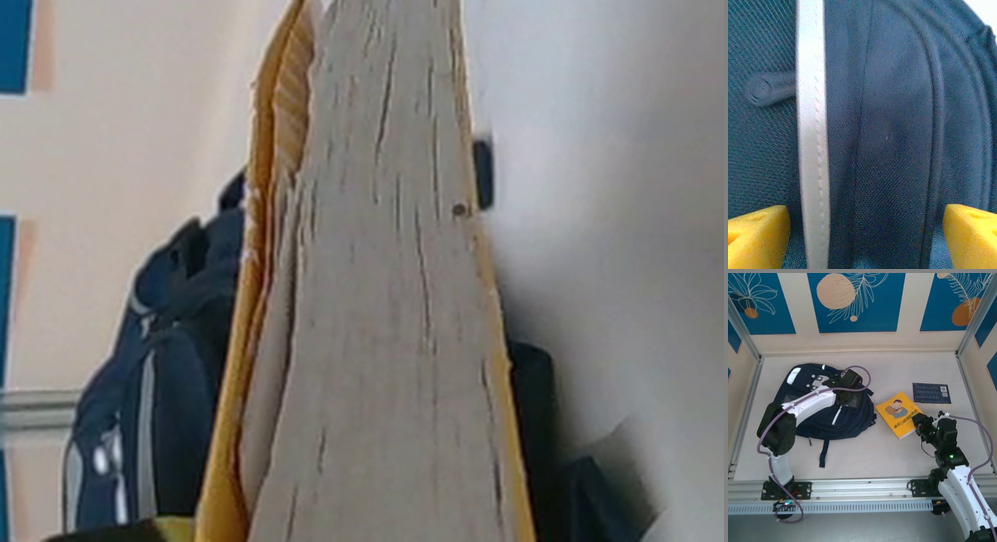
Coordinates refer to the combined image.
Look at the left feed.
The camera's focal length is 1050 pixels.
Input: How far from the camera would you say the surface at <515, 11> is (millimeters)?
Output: 356 mm.
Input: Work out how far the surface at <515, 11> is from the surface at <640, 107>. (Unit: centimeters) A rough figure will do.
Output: 8 cm.
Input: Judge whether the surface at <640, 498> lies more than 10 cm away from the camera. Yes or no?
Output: Yes.
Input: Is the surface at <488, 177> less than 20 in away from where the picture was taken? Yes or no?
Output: Yes.
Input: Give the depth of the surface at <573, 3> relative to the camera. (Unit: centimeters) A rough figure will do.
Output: 32 cm.
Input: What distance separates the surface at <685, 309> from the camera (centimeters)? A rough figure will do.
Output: 27 cm.
